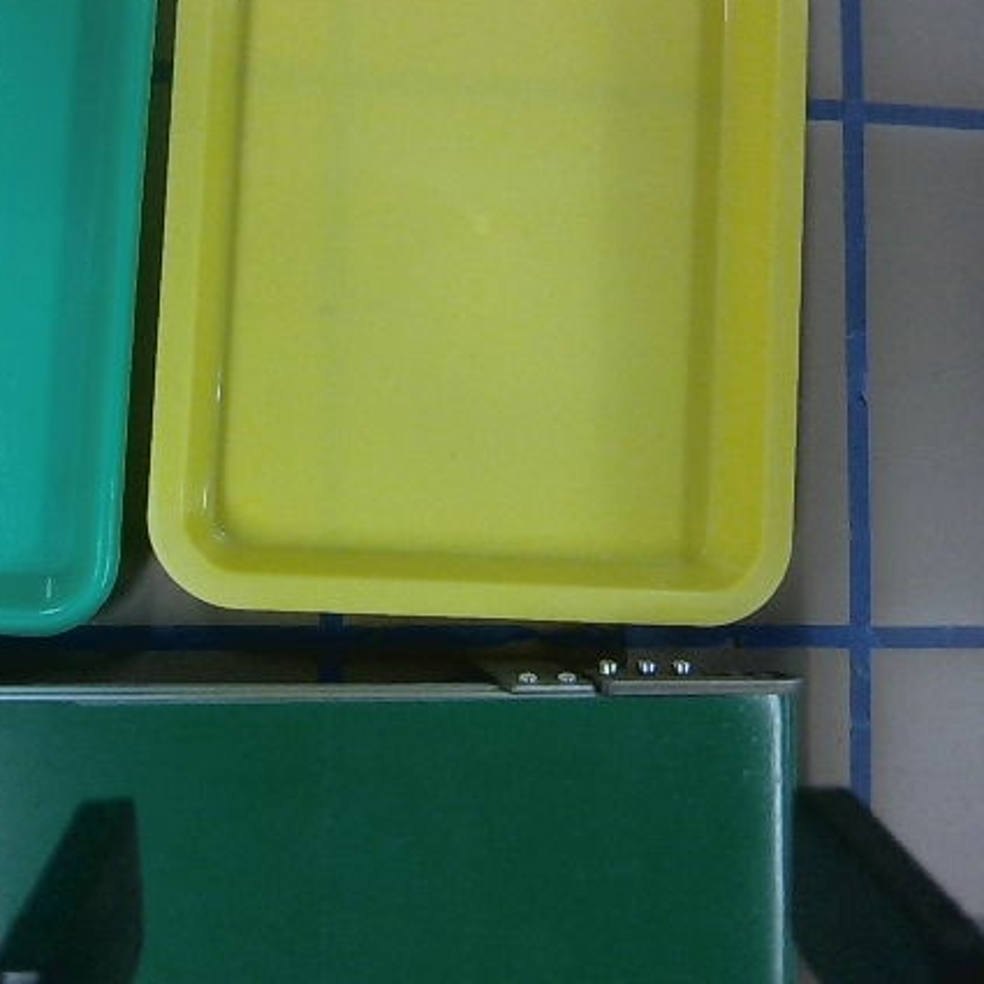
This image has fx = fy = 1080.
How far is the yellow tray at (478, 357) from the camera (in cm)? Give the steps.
Real span ≈ 26.1 cm
Edges: (167, 233), (796, 250)
Apparent span = √((796 - 167)² + (250 - 233)²) = 629 px
Distance from the camera = focal length × real span / apparent span = 1080 × 26.1 / 629 = 44.8 cm
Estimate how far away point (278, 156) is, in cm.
45.5
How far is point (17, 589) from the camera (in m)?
0.43
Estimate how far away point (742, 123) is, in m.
0.47
